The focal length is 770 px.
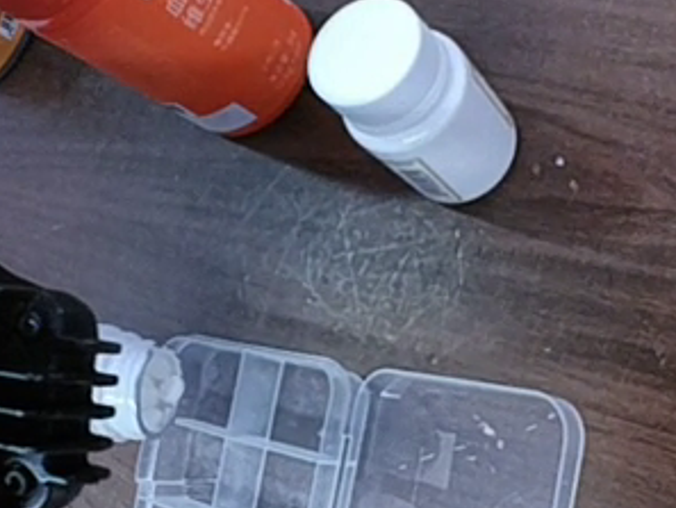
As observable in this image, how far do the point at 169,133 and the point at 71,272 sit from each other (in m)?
0.067

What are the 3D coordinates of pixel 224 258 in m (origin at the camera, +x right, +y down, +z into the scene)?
(-0.037, 0.001, 0.252)

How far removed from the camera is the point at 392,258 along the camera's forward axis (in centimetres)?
21.8

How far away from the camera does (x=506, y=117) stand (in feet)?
0.650

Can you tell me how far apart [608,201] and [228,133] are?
0.128m

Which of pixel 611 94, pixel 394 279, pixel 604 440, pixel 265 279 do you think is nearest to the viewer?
pixel 604 440

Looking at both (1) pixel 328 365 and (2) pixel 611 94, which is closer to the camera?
(2) pixel 611 94

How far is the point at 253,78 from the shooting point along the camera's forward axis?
9.25 inches

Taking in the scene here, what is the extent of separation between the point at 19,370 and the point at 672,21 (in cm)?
18.0

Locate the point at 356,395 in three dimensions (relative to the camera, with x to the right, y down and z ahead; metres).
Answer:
(0.005, 0.039, 0.212)

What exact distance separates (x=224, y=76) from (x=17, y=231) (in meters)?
0.149

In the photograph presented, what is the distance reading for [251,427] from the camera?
8.95 inches

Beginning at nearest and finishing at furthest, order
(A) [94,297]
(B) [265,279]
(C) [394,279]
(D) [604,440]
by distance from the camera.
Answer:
1. (D) [604,440]
2. (C) [394,279]
3. (B) [265,279]
4. (A) [94,297]

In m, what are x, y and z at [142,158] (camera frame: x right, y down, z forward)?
(-0.075, -0.037, 0.287)

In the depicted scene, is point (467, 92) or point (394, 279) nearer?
point (467, 92)

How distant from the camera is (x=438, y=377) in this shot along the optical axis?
20.1 centimetres

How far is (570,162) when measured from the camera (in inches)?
7.75

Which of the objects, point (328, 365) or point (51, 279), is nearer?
point (328, 365)

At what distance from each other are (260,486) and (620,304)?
115mm

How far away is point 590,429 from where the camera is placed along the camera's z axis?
0.176 m

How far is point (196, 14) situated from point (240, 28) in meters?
0.017

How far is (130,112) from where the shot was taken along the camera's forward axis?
29.9 centimetres

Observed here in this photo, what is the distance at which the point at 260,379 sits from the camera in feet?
0.755
